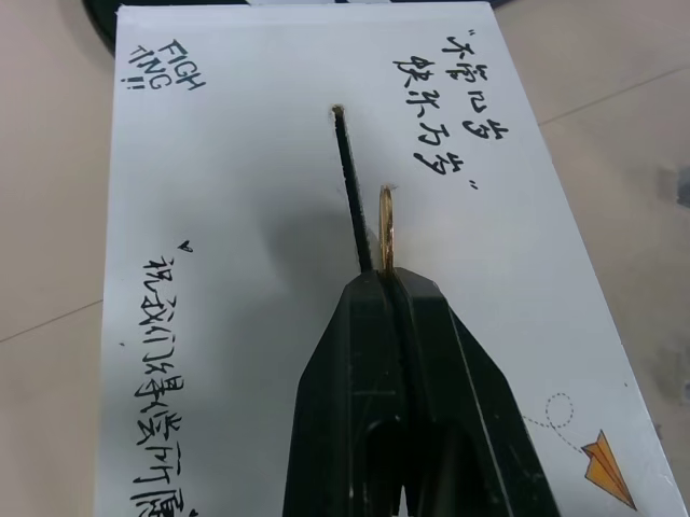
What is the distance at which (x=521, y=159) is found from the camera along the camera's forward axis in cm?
12.5

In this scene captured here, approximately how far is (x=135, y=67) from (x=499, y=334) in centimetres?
12.9

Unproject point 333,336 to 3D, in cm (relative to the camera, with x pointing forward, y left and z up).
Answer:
(7.1, 0.2, -1.3)

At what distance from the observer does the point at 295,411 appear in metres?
0.064

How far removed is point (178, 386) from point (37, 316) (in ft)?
0.634

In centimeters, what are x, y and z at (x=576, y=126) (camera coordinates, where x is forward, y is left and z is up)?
(32.0, -17.3, 10.0)

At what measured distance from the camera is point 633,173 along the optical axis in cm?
30.9

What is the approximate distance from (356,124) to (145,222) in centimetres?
6.4

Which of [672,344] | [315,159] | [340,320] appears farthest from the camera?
[672,344]

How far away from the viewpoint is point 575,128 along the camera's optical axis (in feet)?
1.047

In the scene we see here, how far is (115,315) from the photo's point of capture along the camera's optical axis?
0.102 m

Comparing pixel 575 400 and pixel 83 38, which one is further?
pixel 83 38

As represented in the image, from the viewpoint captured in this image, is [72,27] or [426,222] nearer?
[426,222]

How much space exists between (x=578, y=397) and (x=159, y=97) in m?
0.138

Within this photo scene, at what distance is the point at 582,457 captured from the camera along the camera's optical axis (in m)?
0.097

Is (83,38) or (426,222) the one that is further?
(83,38)

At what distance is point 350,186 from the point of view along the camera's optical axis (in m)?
0.117

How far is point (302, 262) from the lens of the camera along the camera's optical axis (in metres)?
0.109

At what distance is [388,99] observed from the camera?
0.128m

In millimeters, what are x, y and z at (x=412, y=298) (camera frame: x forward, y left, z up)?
(75, -12, -7)

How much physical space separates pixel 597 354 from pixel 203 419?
0.314 ft

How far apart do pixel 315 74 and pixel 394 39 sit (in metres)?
0.030

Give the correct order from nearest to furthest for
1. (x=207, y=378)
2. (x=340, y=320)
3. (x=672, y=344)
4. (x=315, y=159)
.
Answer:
(x=340, y=320)
(x=207, y=378)
(x=315, y=159)
(x=672, y=344)
